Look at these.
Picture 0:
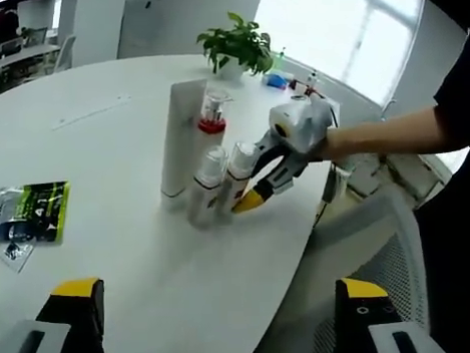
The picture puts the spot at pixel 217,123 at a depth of 0.271 m.
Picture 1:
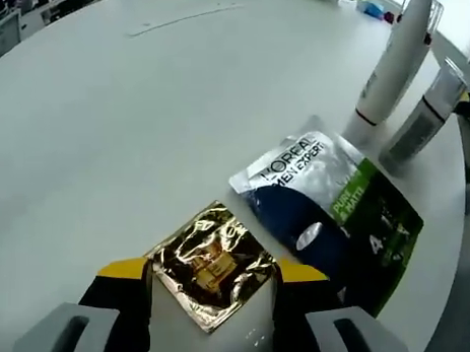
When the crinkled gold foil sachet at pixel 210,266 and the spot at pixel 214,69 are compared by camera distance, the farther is the spot at pixel 214,69.
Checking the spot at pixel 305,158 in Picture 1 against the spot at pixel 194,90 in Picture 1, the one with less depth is the spot at pixel 305,158 in Picture 1.
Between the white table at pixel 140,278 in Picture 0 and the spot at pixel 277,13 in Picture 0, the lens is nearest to the white table at pixel 140,278 in Picture 0.
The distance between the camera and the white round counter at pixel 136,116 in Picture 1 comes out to 0.181 m.
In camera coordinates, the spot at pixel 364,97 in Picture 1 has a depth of 0.152 m.
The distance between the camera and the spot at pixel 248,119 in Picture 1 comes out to 0.189 m.
